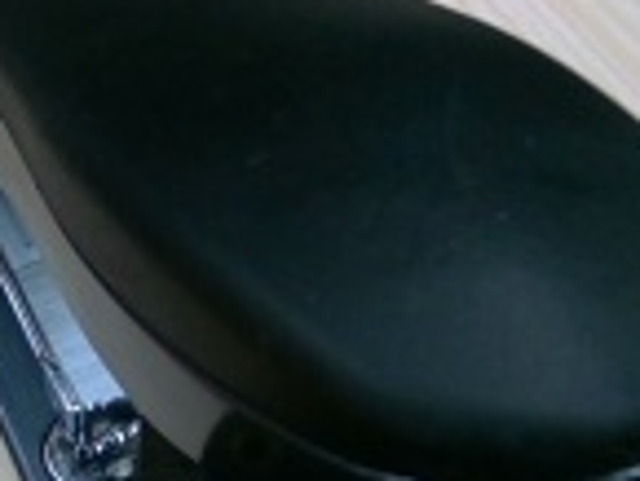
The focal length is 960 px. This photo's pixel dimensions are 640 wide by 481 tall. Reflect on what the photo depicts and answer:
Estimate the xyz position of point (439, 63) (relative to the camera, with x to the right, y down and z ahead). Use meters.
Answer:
(0.010, -0.016, 0.089)

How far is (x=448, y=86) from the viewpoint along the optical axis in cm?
8.7

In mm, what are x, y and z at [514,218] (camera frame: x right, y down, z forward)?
(15, -2, 77)

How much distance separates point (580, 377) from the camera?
68mm

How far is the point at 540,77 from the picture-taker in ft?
0.29

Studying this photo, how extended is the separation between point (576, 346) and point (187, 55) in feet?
0.15

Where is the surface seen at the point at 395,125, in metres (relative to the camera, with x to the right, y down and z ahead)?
(0.006, -0.010, 0.083)

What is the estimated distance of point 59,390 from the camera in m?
0.20

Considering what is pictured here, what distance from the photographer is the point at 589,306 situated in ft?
0.24

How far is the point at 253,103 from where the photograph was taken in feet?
0.28

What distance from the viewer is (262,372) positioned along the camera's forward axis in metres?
0.07

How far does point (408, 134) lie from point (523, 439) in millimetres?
28

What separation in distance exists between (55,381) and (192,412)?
133 mm

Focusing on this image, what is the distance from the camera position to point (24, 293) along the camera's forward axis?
0.20 metres

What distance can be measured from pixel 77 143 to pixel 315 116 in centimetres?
2.2

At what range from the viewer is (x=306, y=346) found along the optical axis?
0.227 ft
